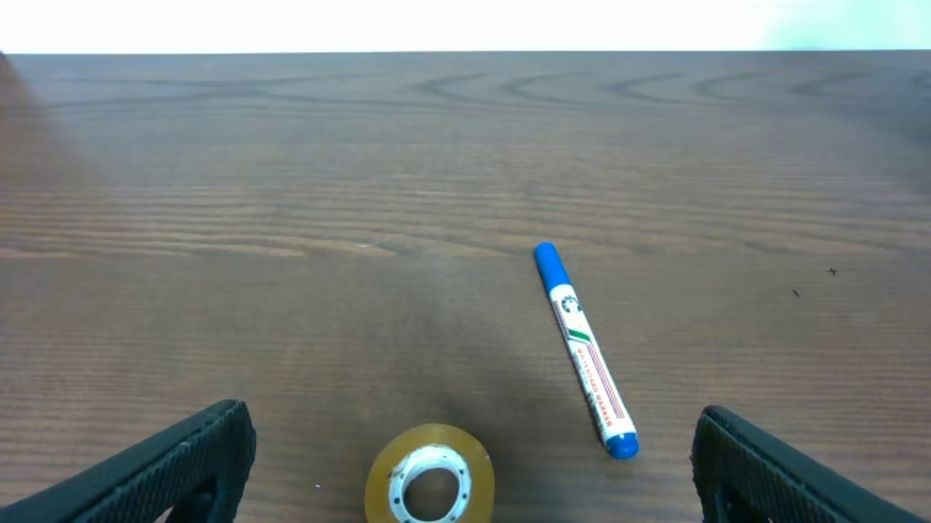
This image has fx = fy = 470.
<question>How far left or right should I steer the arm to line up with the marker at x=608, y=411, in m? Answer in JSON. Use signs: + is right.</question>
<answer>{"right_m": 0.07}</answer>
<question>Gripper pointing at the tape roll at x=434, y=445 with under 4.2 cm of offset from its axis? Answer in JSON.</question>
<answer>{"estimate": false}</answer>
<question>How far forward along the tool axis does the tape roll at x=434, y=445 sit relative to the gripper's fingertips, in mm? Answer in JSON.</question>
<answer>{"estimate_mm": 86}</answer>
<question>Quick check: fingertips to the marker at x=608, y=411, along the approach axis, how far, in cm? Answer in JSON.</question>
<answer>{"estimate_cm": 10}</answer>
